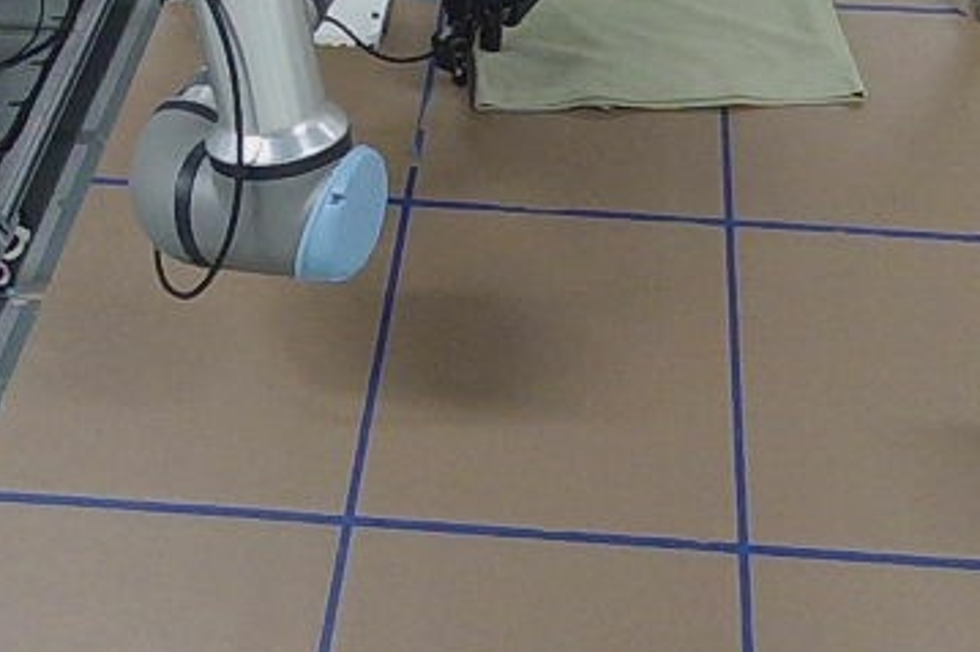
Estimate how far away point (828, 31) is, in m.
1.410
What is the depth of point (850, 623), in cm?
96.4
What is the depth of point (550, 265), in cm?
119.4
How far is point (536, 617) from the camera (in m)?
0.966
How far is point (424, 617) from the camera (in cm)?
96.4
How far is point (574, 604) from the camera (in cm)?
97.4
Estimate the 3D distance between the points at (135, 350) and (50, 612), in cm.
28.4
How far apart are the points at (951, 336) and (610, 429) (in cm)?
40.7
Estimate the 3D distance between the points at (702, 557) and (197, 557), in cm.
50.0
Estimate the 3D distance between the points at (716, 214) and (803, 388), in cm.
24.7
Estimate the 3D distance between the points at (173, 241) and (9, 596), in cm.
42.5
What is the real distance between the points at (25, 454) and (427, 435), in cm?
42.0
